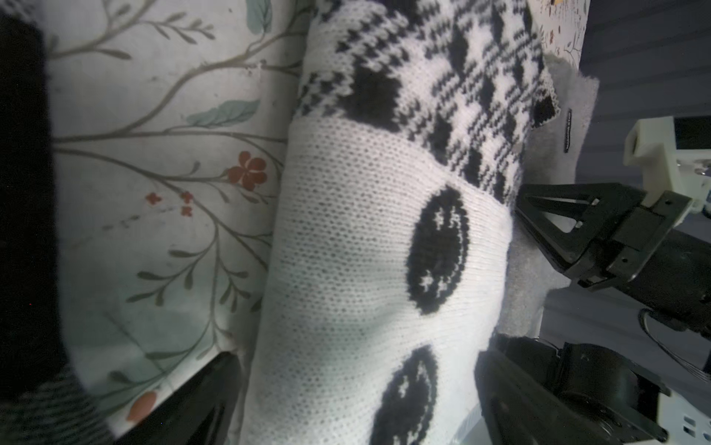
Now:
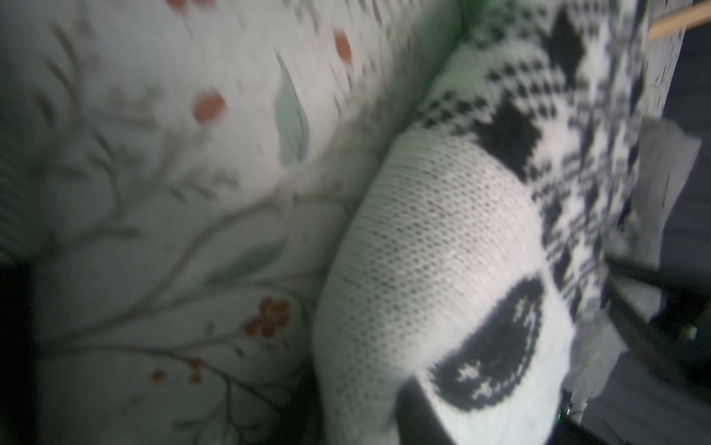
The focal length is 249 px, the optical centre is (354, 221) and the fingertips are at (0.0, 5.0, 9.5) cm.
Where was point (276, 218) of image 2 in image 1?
[248, 79]
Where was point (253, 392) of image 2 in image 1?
[240, 241]
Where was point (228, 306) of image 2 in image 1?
[211, 149]
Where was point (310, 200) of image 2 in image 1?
[276, 70]
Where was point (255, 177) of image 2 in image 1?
[228, 36]
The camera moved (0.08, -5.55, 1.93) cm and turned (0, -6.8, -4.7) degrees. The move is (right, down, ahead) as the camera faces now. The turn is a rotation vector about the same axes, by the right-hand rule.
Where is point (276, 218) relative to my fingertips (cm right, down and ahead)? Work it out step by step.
In image 1: (248, 79)
Lens distortion: small
Corrected for the turn = (248, 79) rotated by (0, 6.8, 4.7) degrees = (293, 78)
Disparity in y = 78 - 218 = -140 px
Pixels from centre = 78 - 221 = -143 px
Depth = (focal length · move down - pixels from centre · move ahead) / disparity = (249 · (-5.55) - (-143) · 1.93) / (-140) = (-1381.95 - (-275.99)) / (-140) = -1105.96 / (-140) = 7.9 cm
Right of the camera = (x - centre x) · depth / focal length = (276 - 354) · 7.9 / 249 = -2.5 cm
Down from the camera = (y - centre y) · depth / focal length = (218 - 221) · 7.9 / 249 = -0.1 cm
From the fingertips = (right, down, depth) - fingertips = (-2.5, -0.1, 7.9) - (0.0, 5.0, 9.5) = (-2.5, -5.1, -1.6) cm
Is that point where the fingertips would close? no
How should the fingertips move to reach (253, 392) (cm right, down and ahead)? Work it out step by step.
In image 1: (240, 241)
Lens distortion: small
Corrected for the turn = (240, 241) rotated by (0, 6.8, 4.7) degrees = (273, 232)
Disparity in y = 232 - 392 = -160 px
Pixels from centre = 232 - 221 = 11 px
Depth = (focal length · move down - pixels from centre · move ahead) / disparity = (249 · (-5.55) - 11 · 1.93) / (-160) = (-1381.95 - 21.23) / (-160) = -1403.18 / (-160) = 8.8 cm
Right of the camera ≈ -3.6 cm
Down from the camera ≈ 5.6 cm
From the fingertips = (right, down, depth) - fingertips = (-3.6, 5.6, 8.8) - (0.0, 5.0, 9.5) = (-3.6, 0.6, -0.7) cm
Is that point where the fingertips would close? maybe
